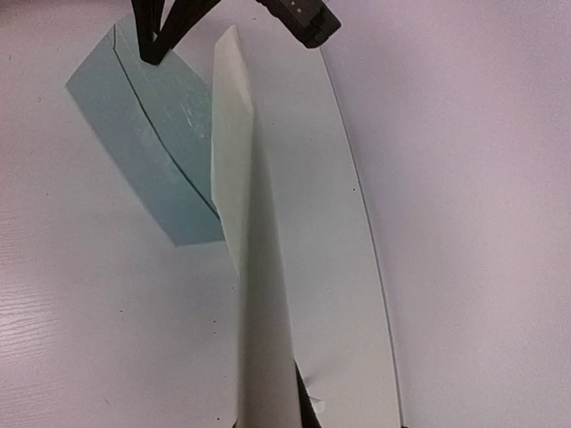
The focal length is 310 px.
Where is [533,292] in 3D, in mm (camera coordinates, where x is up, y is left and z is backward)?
(-137, -448, -401)

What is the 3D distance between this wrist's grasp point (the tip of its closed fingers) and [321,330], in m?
0.442

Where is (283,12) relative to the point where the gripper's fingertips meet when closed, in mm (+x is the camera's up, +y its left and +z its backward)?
(159, -3, -46)

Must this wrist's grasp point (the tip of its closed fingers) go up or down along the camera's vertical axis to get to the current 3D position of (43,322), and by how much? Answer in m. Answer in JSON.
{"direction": "down", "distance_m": 0.069}

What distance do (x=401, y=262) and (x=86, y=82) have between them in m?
0.660

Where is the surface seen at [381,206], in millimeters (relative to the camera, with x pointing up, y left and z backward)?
(18, -222, -642)

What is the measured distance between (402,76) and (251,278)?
49.8cm

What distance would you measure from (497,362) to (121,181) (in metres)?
0.716

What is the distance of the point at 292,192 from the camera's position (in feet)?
1.729

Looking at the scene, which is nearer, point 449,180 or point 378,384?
point 449,180

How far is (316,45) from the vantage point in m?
0.155

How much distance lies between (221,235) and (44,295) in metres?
0.251

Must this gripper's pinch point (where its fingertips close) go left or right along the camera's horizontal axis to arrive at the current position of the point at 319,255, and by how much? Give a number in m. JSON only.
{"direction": "right", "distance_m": 0.072}

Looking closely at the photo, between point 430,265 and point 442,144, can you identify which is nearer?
point 442,144

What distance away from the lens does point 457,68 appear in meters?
0.468

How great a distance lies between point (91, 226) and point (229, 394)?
0.289m

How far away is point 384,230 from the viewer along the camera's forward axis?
0.641m

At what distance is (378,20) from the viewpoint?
1.872ft

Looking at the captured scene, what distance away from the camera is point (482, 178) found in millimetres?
469

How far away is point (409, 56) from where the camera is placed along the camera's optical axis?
538mm

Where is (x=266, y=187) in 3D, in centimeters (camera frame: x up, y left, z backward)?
(4.4, 2.1, -49.5)

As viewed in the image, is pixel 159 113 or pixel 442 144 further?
pixel 442 144

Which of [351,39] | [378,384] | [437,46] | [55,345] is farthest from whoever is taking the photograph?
[351,39]

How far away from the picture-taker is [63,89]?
0.318m

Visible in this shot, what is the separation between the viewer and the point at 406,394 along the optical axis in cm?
61.5

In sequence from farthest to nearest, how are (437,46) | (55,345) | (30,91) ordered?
(437,46)
(30,91)
(55,345)

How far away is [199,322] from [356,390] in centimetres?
36.1
